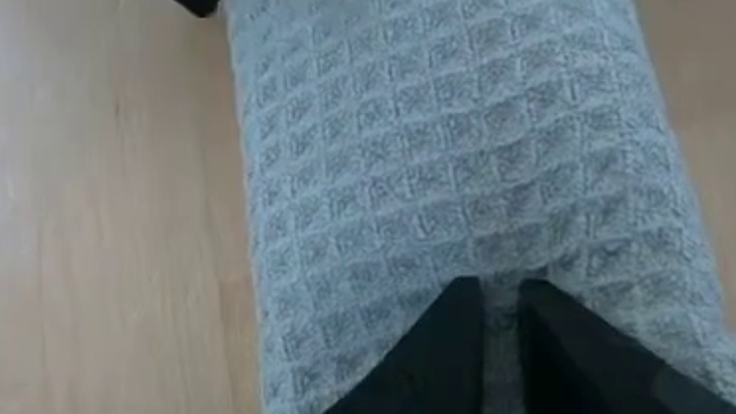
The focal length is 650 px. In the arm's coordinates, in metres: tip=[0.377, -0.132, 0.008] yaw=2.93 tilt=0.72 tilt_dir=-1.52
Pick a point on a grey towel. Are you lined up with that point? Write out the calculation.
Grey towel: pixel (460, 147)
Where the gripper would land if lowered vertically: (492, 328)
Gap right in the picture ≈ -0.005 m
Gap up in the picture ≈ 0.035 m
Picture right, in the arm's axes = (cos(yaw), sin(yaw)) = (cos(2.93), sin(2.93)) = (-0.978, 0.210)
Picture up, in the arm's axes = (-sin(yaw), cos(yaw)) = (-0.210, -0.978)
Move = gap right × picture right + gap up × picture up = -0.005 × (-0.978, 0.210) + 0.035 × (-0.210, -0.978) = (-0.002, -0.035) m
Target = tip + move = (0.377, -0.132) + (-0.002, -0.035) = (0.375, -0.167) m
Length of the move = √((-0.002)² + (-0.035)²) = 0.035 m
Lined up (within 0.02 m)? 0.035 ≥ 0.02, so no
